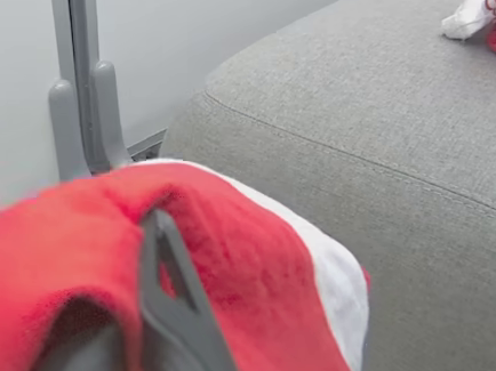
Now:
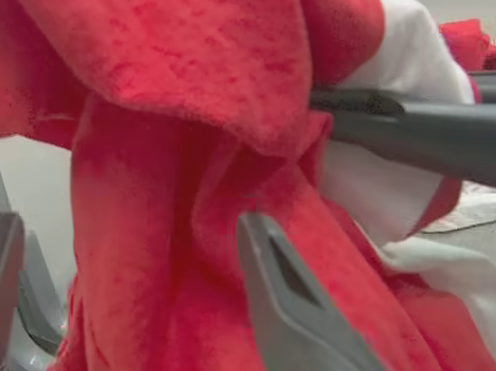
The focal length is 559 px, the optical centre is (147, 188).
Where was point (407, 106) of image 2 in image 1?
moved
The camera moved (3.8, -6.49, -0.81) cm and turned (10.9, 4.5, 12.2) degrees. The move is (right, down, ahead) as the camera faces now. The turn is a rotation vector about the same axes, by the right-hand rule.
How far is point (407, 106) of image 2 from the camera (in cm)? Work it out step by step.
Same point in image 1: it moved, so can't triangulate
Depth by eye ≈ 14.7 cm
